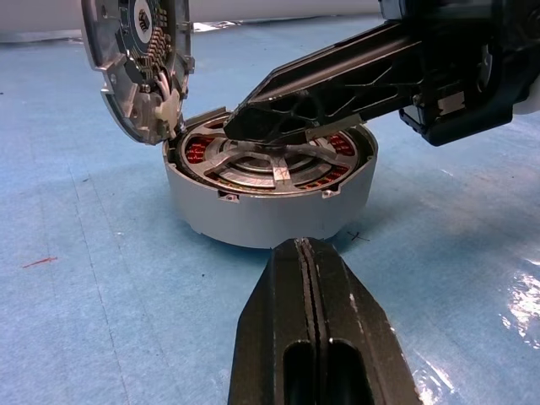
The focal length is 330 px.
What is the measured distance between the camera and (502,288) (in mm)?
143

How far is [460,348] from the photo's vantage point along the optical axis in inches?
4.72

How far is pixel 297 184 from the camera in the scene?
0.134 metres

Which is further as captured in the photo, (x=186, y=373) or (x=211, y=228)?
(x=211, y=228)

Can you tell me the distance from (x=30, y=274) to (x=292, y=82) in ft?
0.448

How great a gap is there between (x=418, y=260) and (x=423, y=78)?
3.24 inches

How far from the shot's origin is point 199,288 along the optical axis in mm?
138

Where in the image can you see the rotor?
(270, 165)

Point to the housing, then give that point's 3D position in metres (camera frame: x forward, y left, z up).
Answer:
(253, 221), at (0.125, 0.007, -0.006)

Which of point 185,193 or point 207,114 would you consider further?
point 207,114

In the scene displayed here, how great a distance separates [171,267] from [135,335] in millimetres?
34

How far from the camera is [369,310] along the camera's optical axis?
6.6 cm

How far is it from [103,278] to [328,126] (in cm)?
11.3

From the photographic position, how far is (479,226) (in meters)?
0.177

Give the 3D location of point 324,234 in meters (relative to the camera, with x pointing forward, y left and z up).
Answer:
(0.137, -0.022, -0.012)

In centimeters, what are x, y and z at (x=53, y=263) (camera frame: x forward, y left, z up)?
(14.7, 9.8, -2.6)

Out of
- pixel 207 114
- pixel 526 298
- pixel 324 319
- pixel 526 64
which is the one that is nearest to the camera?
pixel 324 319

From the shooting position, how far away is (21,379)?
0.349 feet

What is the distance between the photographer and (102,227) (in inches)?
6.56
